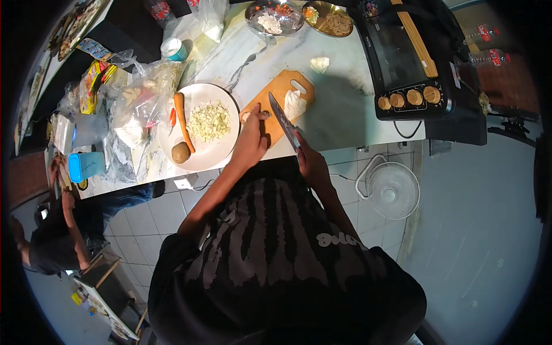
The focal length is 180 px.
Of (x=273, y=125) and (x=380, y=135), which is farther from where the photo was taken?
(x=380, y=135)

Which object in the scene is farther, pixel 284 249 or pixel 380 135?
pixel 380 135

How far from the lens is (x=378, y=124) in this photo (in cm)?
53.7

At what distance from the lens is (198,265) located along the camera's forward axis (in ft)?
0.673

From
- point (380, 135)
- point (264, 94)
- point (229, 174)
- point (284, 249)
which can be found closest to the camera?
point (284, 249)

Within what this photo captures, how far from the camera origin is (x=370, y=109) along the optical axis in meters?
0.524

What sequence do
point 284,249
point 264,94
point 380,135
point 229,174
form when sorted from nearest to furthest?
point 284,249
point 229,174
point 264,94
point 380,135

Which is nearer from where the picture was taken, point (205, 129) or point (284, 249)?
point (284, 249)

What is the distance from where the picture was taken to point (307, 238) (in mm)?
253

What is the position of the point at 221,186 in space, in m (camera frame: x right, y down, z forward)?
(-0.138, 0.020, 0.414)

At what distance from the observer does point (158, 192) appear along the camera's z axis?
3.874 ft

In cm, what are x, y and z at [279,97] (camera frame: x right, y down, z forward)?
(0.2, -22.9, 47.0)

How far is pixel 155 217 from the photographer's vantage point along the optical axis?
1.420 m

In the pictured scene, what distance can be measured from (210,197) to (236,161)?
10.9 cm

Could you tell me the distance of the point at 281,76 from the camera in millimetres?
455

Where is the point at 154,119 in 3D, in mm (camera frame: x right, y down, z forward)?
(-326, -155, 363)

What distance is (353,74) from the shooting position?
49.4 centimetres

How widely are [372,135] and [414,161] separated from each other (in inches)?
63.71

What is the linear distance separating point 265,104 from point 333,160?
3.627 ft

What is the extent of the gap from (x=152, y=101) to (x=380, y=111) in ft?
2.290

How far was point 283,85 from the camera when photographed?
1.522 ft

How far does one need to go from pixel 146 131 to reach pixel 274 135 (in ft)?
1.322

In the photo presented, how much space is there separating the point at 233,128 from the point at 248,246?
0.348m
